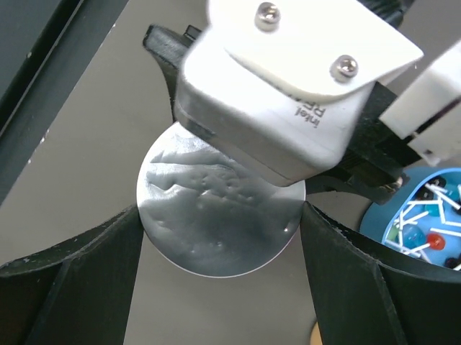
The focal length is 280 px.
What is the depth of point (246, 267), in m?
0.14
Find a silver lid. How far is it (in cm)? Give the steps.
Location: (218, 221)
Edges: (139, 176), (286, 245)
Apparent size = √((286 - 139)² + (245 - 176)²) = 162 px
Physical size ≈ 8.0 cm
Depth = focal length · physical size / apparent size = 280 · 8.0 / 162 = 13.8 cm
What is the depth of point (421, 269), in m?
0.08
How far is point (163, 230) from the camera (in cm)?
13.6
